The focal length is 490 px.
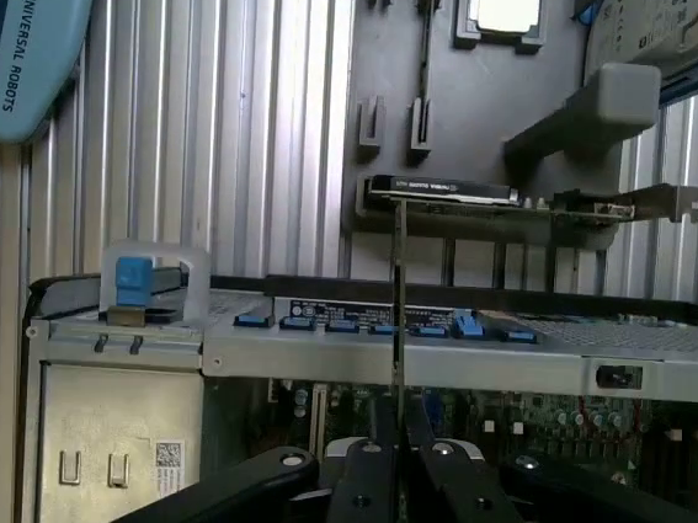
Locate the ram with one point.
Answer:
(400, 305)

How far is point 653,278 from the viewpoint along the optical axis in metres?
0.372

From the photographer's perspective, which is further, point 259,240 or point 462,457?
point 259,240

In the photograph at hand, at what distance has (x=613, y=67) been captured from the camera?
8.72 inches

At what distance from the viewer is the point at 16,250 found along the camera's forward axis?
35.9cm

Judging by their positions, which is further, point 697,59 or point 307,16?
point 307,16

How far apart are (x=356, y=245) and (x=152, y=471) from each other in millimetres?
210

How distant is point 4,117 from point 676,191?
1.348 feet

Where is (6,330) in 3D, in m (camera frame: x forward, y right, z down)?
(0.358, -0.254, 0.051)

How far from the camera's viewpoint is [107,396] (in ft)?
0.653

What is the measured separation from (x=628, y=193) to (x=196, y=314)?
0.256 m

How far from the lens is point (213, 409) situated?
218 mm

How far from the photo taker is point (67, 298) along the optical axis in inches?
8.39

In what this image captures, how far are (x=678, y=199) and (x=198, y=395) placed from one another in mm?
250

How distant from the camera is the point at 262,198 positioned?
0.362 m

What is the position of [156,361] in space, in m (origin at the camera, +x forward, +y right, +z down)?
(0.196, -0.078, 0.041)

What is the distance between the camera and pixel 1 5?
12.63 inches

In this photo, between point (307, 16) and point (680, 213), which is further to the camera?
point (307, 16)
